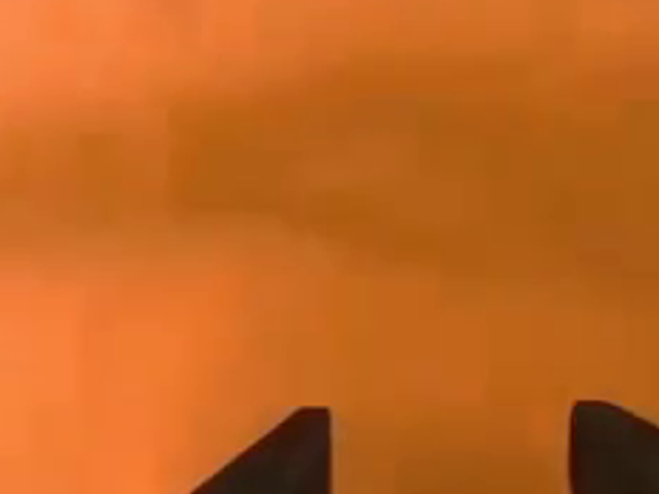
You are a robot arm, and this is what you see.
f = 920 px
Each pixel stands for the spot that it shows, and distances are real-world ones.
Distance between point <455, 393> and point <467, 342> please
8 mm
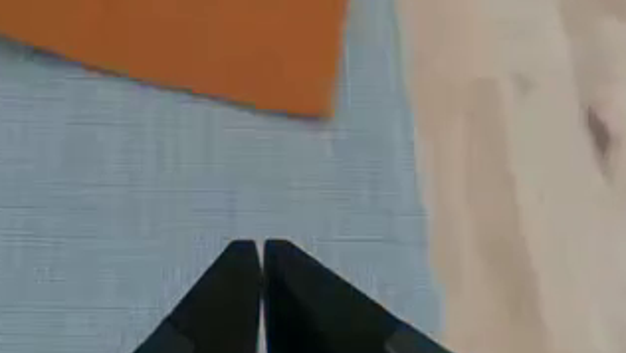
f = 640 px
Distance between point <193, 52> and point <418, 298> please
156 mm
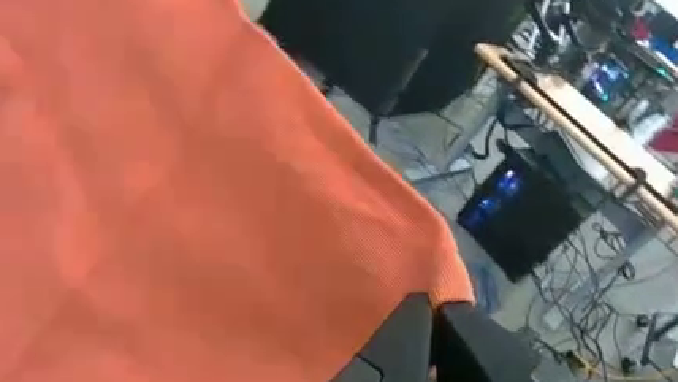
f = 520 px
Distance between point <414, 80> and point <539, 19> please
760 mm
